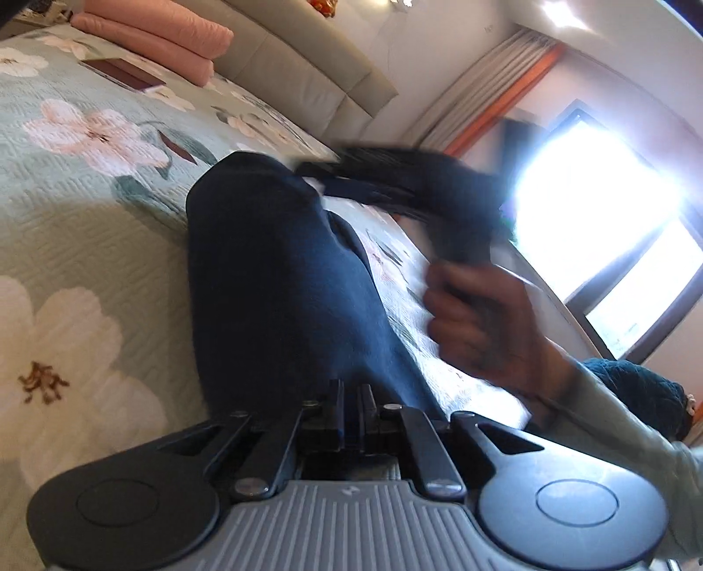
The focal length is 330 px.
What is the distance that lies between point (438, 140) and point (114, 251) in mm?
2426

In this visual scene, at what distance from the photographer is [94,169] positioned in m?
0.23

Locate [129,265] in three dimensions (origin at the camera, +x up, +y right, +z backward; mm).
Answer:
(36, -170, -210)

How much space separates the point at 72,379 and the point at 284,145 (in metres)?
1.08

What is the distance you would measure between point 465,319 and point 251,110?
1.29m

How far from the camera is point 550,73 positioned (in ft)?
5.67

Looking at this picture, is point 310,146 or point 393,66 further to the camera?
point 393,66

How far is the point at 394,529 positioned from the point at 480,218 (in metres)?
0.21

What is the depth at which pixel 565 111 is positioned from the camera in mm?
1708

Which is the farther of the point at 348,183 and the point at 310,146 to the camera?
the point at 310,146

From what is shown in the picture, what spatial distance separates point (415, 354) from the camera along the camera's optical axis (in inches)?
20.52

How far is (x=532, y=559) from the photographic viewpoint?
36 mm

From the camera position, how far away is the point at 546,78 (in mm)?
1752

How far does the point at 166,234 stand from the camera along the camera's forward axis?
26.9cm

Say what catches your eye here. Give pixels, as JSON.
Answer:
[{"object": "curtained window", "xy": [615, 219]}]

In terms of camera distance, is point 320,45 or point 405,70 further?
point 405,70

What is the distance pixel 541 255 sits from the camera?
189.7 cm

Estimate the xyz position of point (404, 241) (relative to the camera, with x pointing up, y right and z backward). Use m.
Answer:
(0.295, 0.223, -1.339)
